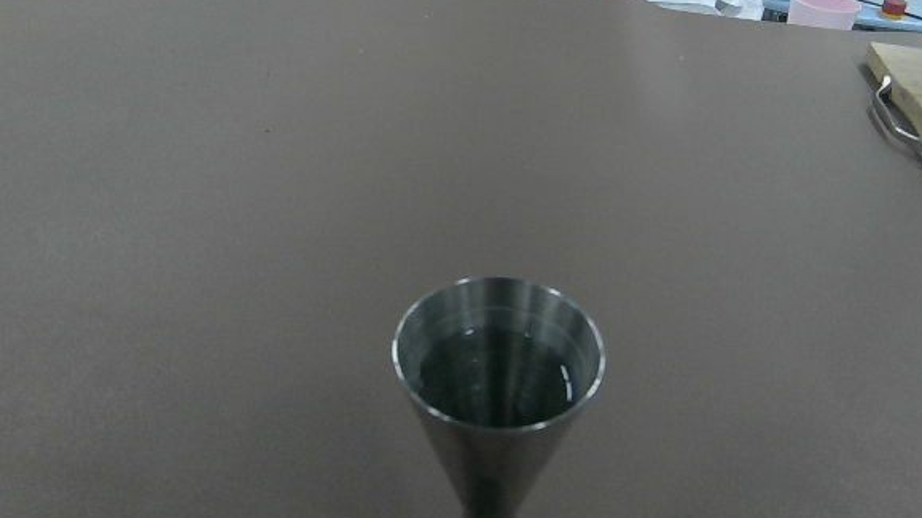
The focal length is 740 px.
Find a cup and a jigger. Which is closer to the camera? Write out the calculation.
Cup: pixel (816, 7), depth ≈ 80.9 cm
Jigger: pixel (497, 356), depth ≈ 18.9 cm
Comparison: 18.9 < 80.9
Answer: jigger
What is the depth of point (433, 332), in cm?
18.2
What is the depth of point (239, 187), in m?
0.410
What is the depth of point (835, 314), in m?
0.358
